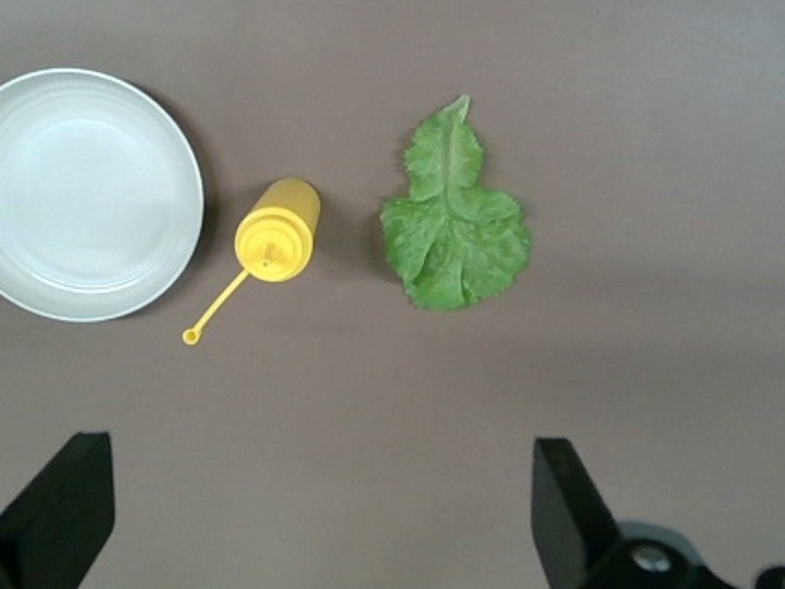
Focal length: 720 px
**How far apart are the fingertips and the leaf, in cm?**
41.5 centimetres

**Compute the x-y correction (end-effector frame, no approach) needed to point the gripper at the yellow squeeze bottle. [cm]**
left 4.8 centimetres, up 0.3 centimetres

**Tell me how much farther the gripper must advance to line up with the yellow squeeze bottle. [cm]**
27.0 centimetres

